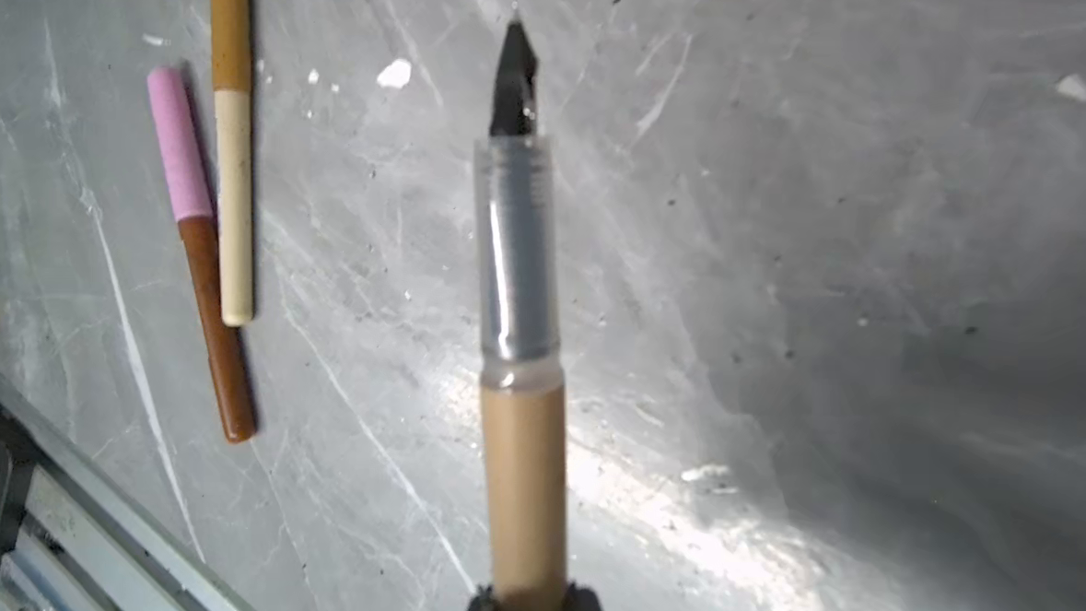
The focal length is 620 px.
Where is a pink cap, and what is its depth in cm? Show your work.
Position in the image: (189, 194)
Opposite edges: (163, 66), (193, 216)
Span in the image = √((193 - 163)² + (216 - 66)²) = 153 px
Real span ≈ 5.8 cm
Distance = focal length · real span / span in the image = 620 · 5.8 / 153 = 23.5 cm
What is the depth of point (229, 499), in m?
0.24
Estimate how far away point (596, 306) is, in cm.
17.3
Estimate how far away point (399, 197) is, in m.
0.20
